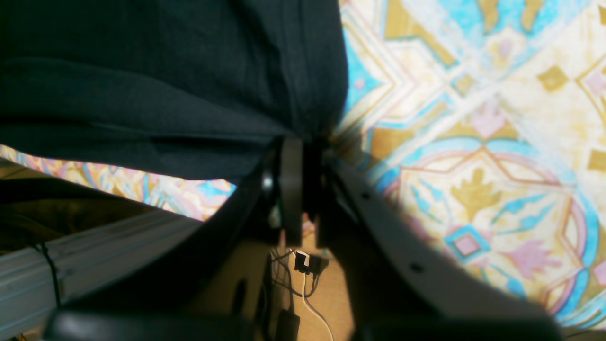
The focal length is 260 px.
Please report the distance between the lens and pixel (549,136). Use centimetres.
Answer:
9.2
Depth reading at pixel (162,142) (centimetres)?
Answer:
16.1
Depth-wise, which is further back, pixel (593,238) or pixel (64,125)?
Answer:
pixel (64,125)
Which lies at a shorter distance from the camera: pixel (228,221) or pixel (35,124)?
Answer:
pixel (228,221)
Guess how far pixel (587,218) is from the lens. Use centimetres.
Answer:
9.1
